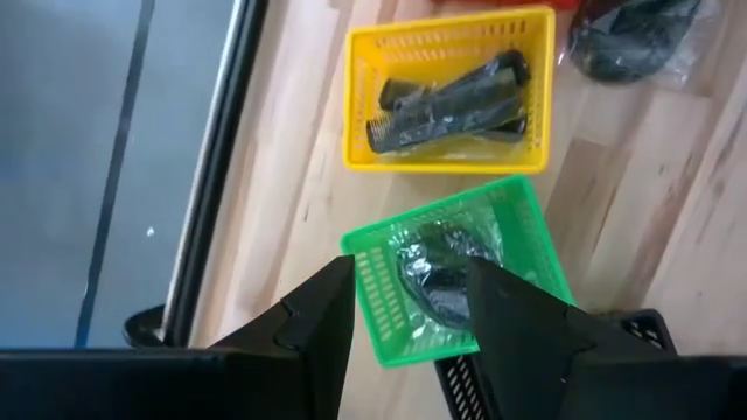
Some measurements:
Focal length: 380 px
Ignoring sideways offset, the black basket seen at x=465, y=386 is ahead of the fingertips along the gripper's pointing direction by 147 mm.
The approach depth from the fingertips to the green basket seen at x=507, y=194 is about 180 mm.
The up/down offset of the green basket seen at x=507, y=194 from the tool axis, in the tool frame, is 29 mm down.
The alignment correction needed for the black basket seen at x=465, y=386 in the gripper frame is 63 mm right and 184 mm down.
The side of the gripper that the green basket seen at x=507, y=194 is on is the right.
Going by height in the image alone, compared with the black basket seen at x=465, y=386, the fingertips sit higher.
